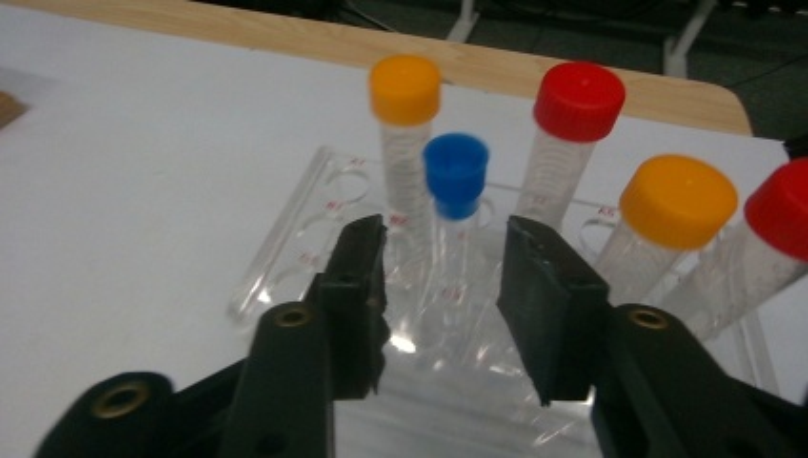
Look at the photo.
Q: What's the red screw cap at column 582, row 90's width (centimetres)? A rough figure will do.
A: approx. 2cm
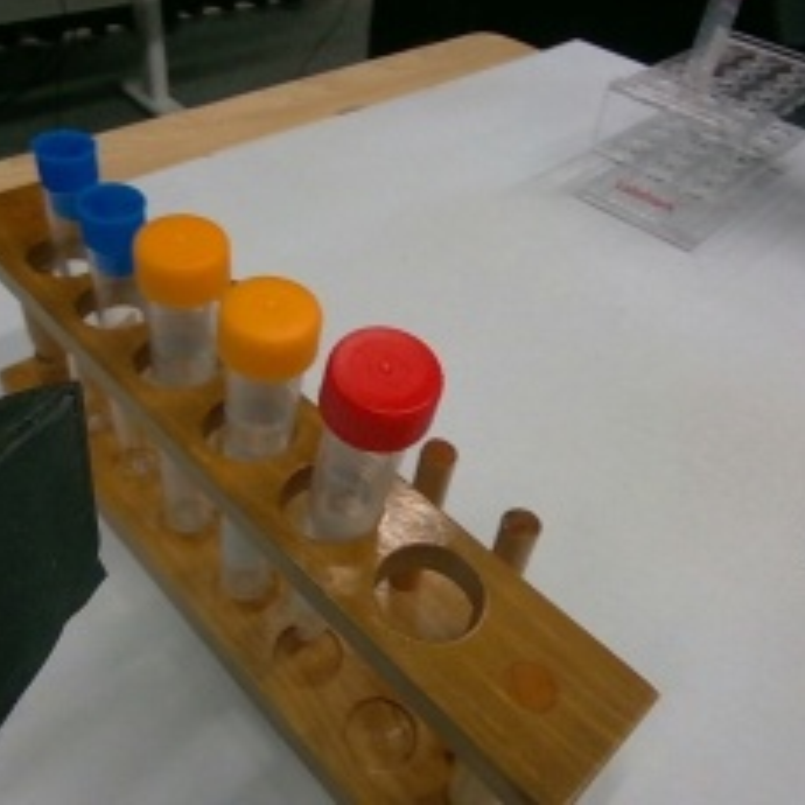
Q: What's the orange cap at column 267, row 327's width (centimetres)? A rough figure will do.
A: approx. 2cm
